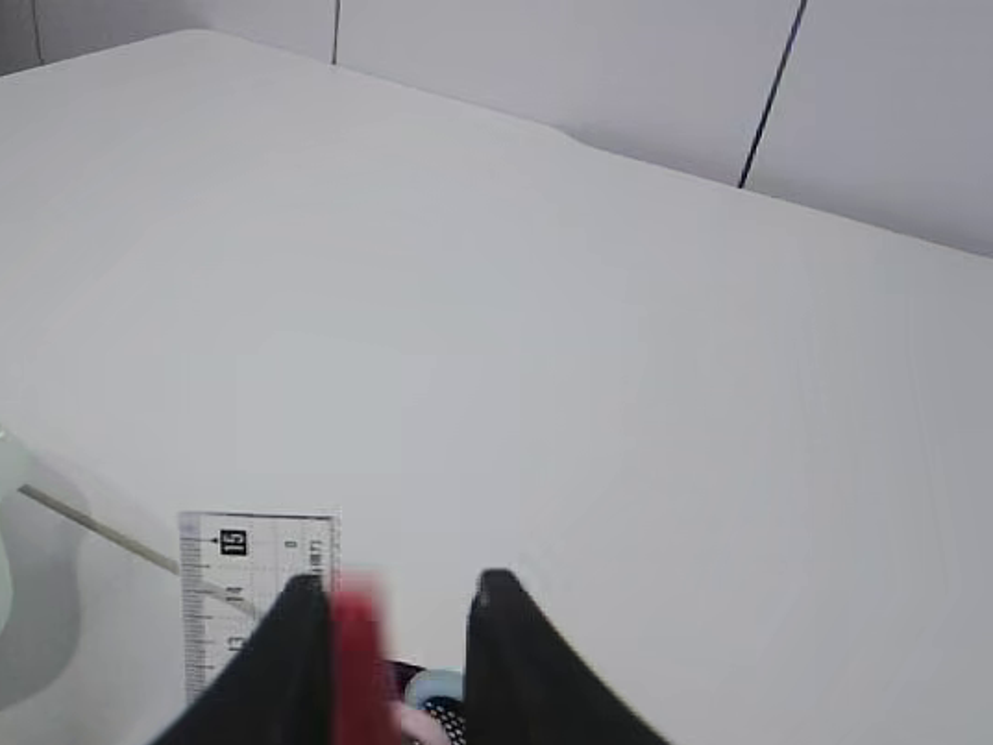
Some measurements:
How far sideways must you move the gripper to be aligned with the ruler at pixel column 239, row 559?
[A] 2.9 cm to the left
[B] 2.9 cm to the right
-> A
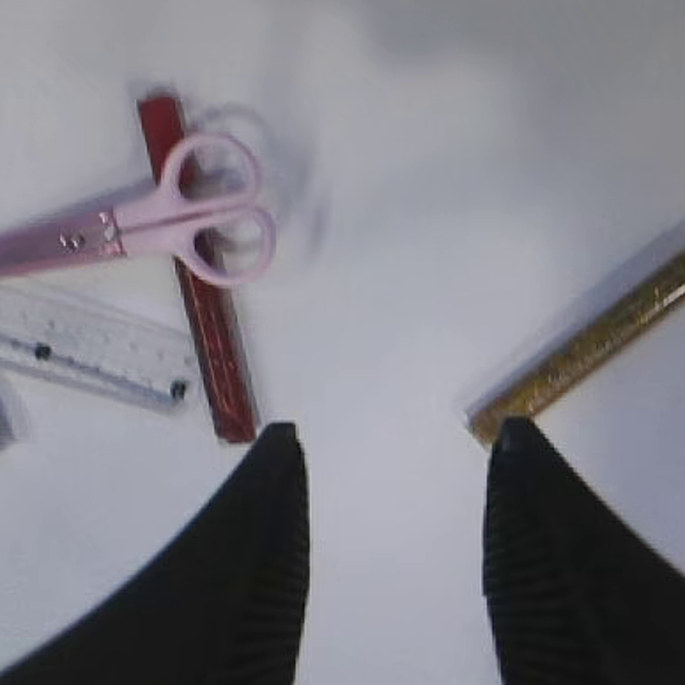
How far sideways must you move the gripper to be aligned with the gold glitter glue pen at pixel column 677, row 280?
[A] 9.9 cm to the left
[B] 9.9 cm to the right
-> B
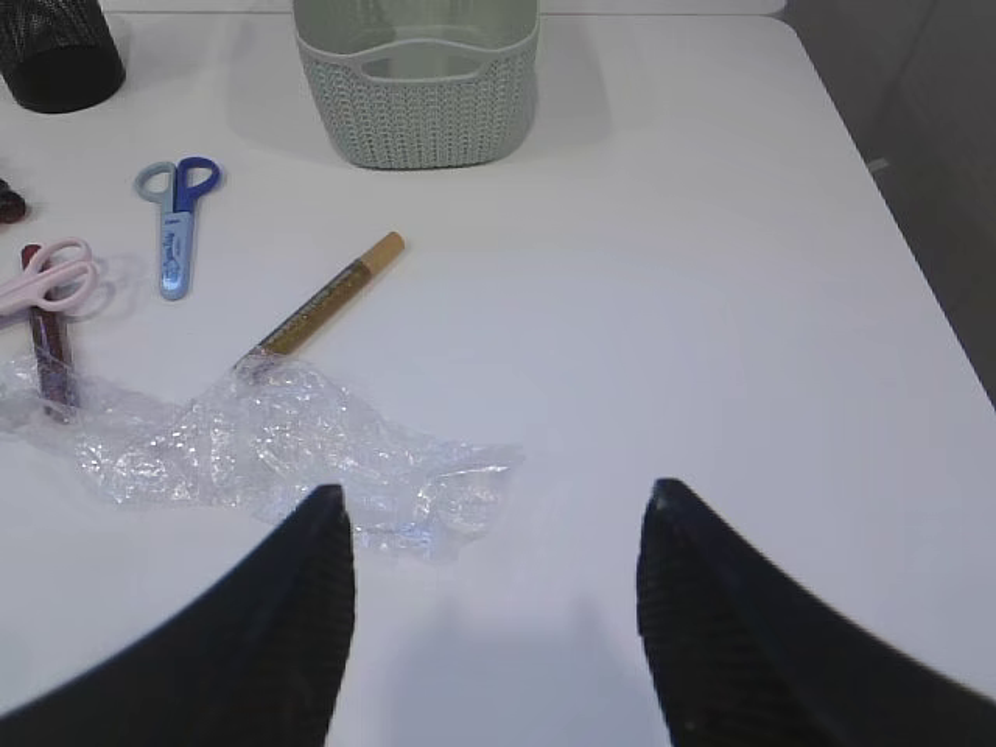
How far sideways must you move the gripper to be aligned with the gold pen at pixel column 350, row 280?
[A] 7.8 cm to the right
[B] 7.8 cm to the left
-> B
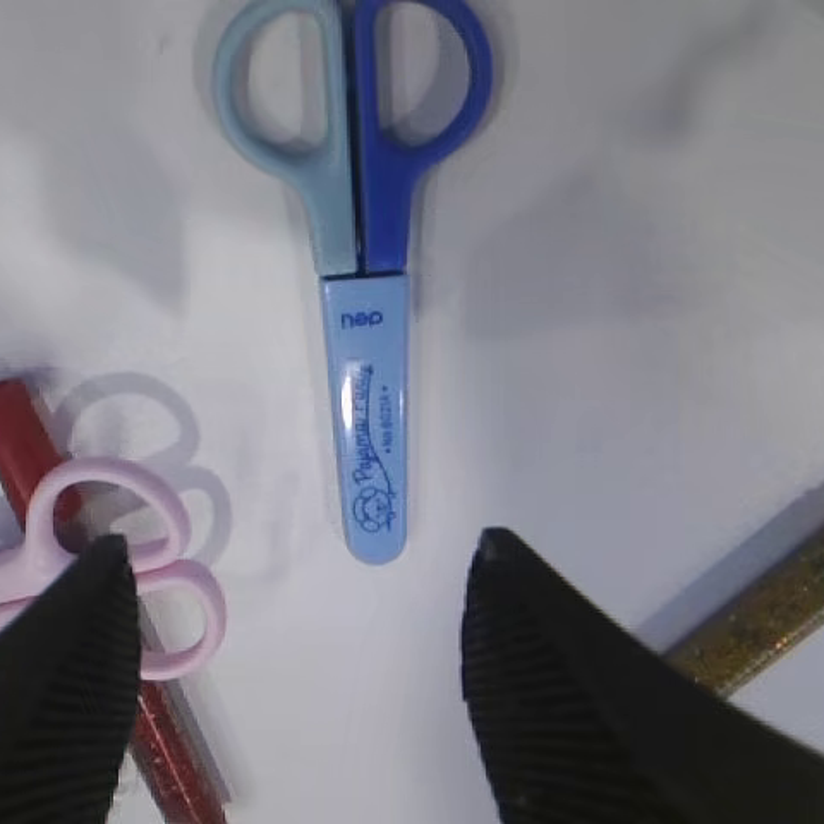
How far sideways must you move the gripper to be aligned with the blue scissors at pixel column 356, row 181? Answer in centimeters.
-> 1.3 cm to the right.
